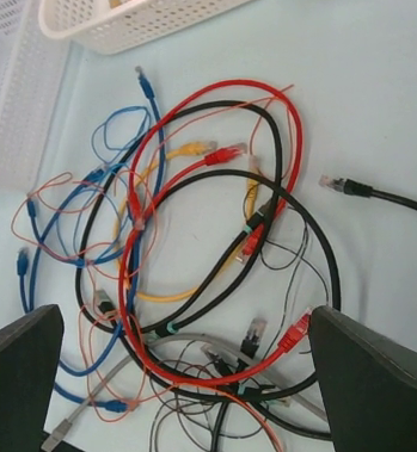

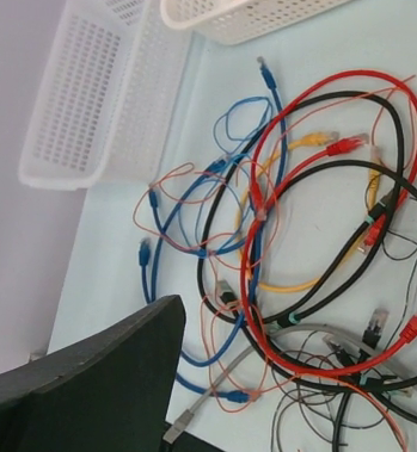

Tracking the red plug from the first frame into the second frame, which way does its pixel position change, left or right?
right
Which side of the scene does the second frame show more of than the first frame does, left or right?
left
